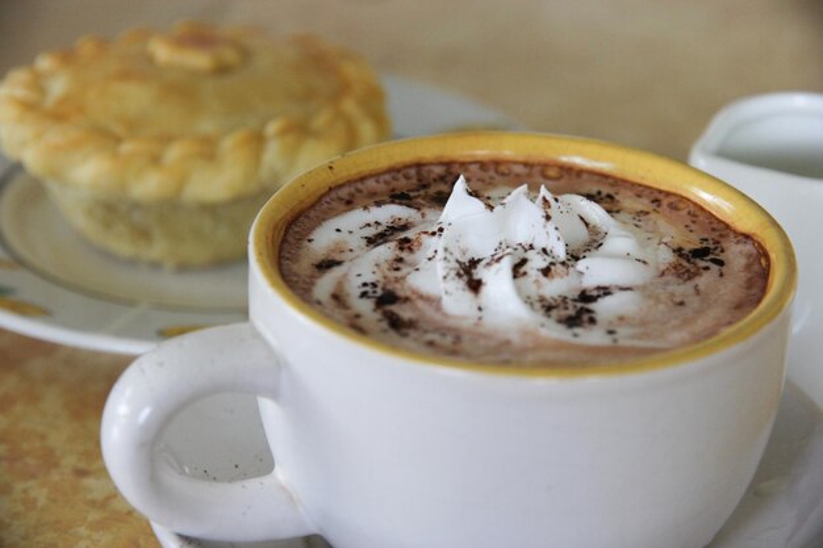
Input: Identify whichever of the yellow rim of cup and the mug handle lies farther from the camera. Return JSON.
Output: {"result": "yellow rim of cup"}
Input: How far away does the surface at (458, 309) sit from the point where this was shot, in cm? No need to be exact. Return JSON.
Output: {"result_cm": 28}
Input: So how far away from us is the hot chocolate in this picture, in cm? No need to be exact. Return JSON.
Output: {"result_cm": 29}
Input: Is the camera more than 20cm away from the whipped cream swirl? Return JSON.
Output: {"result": true}
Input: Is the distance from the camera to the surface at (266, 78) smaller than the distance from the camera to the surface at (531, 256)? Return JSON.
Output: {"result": false}
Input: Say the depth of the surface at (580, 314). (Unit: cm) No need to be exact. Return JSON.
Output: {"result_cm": 28}
